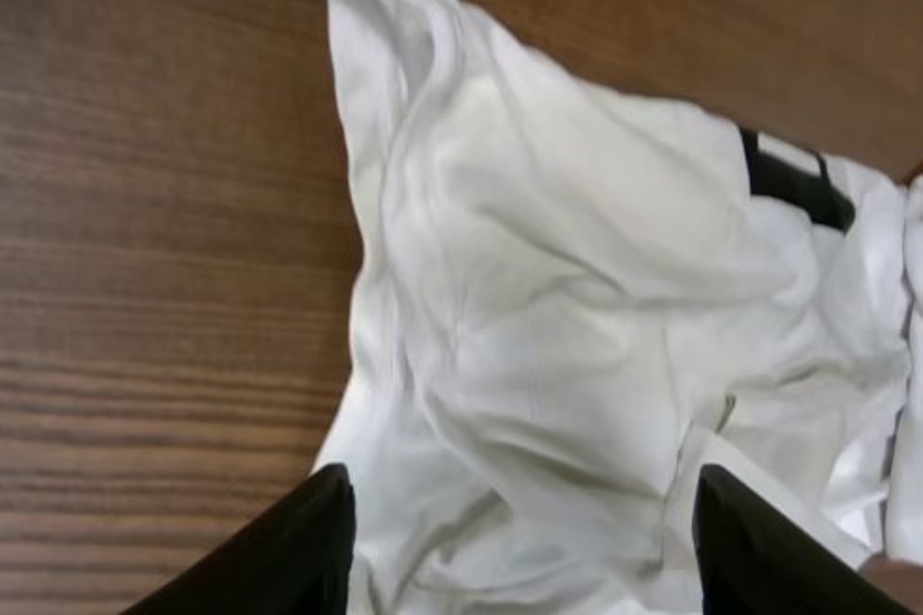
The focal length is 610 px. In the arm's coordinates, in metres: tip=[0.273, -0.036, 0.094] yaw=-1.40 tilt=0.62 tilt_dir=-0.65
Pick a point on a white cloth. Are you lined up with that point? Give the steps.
White cloth: pixel (566, 296)
Where the gripper would land if lowered vertically: (372, 372)
Error right in the image ≈ 0.067 m
Error up in the image ≈ 0.021 m
Image right, in the arm's axes = (cos(yaw), sin(yaw)) = (cos(-1.40), sin(-1.40)) = (0.170, -0.985)
Image up, in the arm's axes = (-sin(yaw), cos(yaw)) = (0.985, 0.170)
Move = error right × image right + error up × image up = 0.067 × (0.170, -0.985) + 0.021 × (0.985, 0.170) = (0.032, -0.062) m
Target = tip + move = (0.273, -0.036) + (0.032, -0.062) = (0.305, -0.098) m
Length of the move = √(0.032² + (-0.062)²) = 0.070 m
Lined up (within 0.02 m)? 0.070 ≥ 0.02, so no
